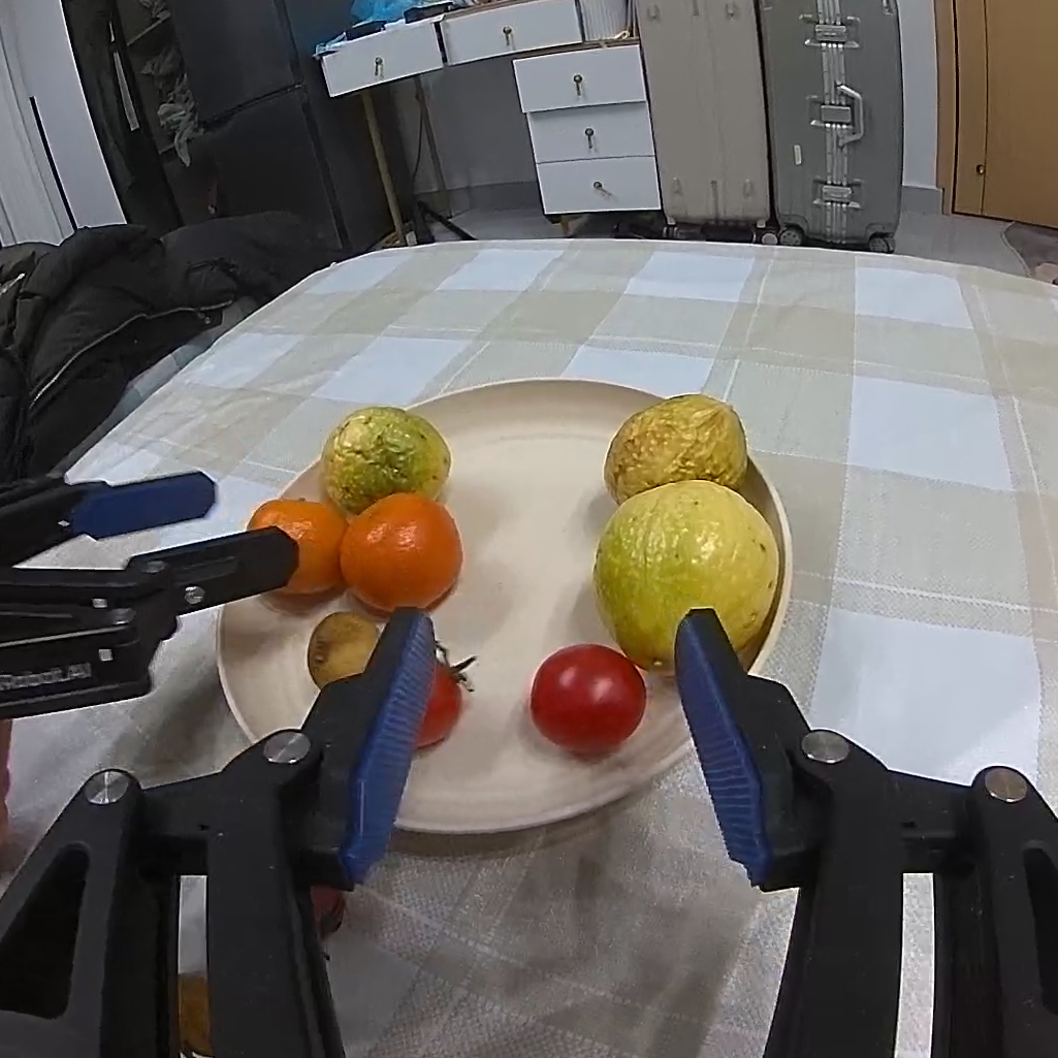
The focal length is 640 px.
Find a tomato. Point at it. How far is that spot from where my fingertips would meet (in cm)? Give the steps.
Where the fingertips would meet: at (560, 648), depth ≈ 12.9 cm
Tomato: at (586, 699), depth ≈ 15.6 cm
Forward = object depth - fingertip depth = 15.6 - 12.9 = 2.7 cm
Right of the fingertips ≈ 0.7 cm
Down from the fingertips ≈ 2.1 cm
Total distance = √(forward² + right² + down²) = √(2.7² + 0.7² + 2.1²) = 3.5 cm
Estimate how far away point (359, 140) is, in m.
1.834
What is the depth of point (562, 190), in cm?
165.2
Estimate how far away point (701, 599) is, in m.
0.155
